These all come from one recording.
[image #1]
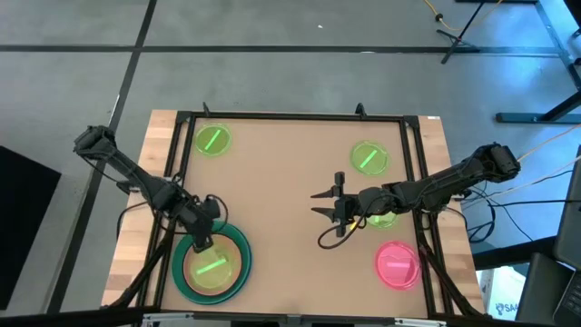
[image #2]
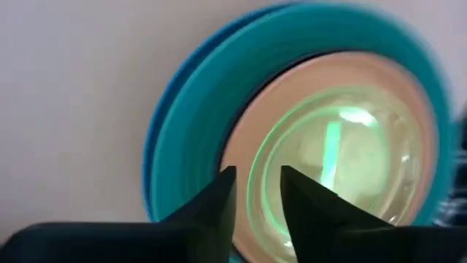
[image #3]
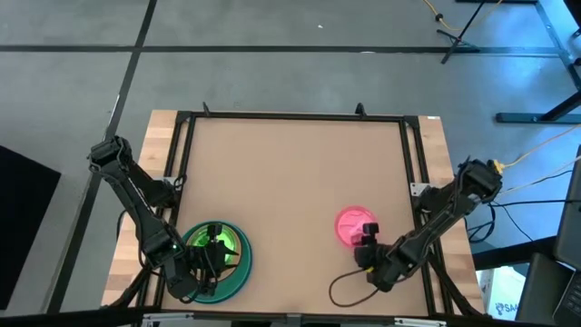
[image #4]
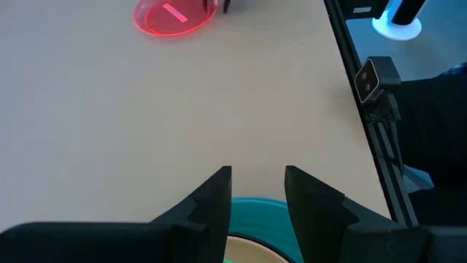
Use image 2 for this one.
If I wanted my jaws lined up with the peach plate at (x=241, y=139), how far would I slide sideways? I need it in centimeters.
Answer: left by 0.6cm
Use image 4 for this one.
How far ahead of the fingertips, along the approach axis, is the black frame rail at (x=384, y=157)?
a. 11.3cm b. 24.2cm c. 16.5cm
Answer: c
